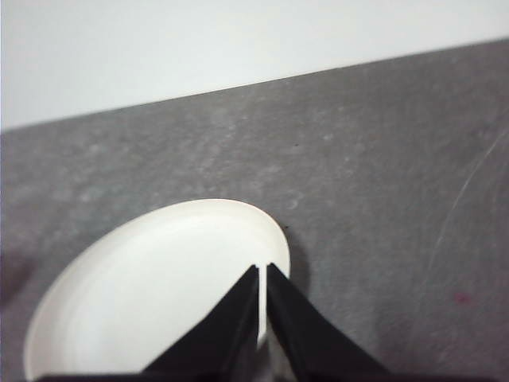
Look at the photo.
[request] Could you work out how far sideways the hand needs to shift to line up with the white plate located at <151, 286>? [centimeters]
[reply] left: 9.4 cm
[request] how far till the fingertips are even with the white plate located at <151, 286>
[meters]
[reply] 0.152 m
